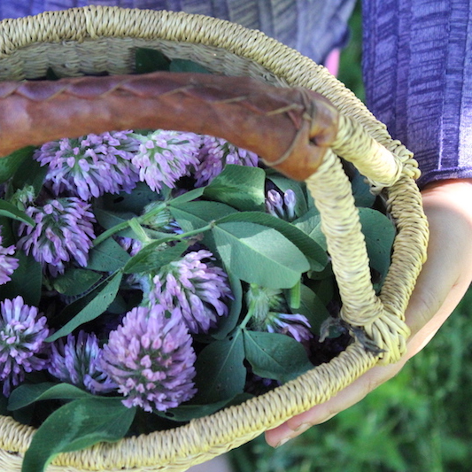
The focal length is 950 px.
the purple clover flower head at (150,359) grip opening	3 cm
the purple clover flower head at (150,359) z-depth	28 cm
